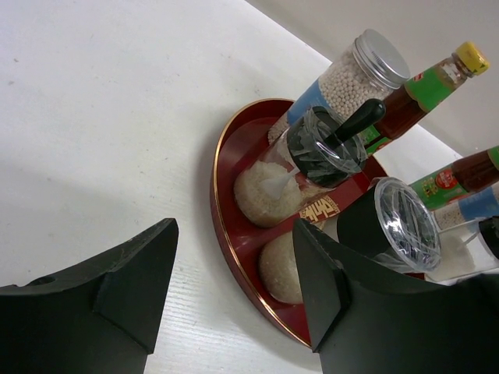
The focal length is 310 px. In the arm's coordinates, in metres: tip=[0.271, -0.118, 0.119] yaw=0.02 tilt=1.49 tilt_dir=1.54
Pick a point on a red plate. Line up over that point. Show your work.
Red plate: pixel (243, 139)
Where the gripper would land: (158, 281)
Gap right in the image ≈ 0.066 m
Gap up in the image ≈ 0.168 m
Image right, in the arm's axes = (cos(yaw), sin(yaw)) = (cos(0.02), sin(0.02)) = (1.000, 0.020)
Image up, in the arm's axes = (-sin(yaw), cos(yaw)) = (-0.020, 1.000)
Move = gap right × image right + gap up × image up = 0.066 × (1.000, 0.020) + 0.168 × (-0.020, 1.000) = (0.063, 0.169) m
New position = tip + move = (0.271, -0.118) + (0.063, 0.169) = (0.334, 0.051) m
Distance to move = √(0.063² + 0.169²) = 0.180 m
Lined up to begin with (within 0.02 m)? 0.180 ≥ 0.02, so no
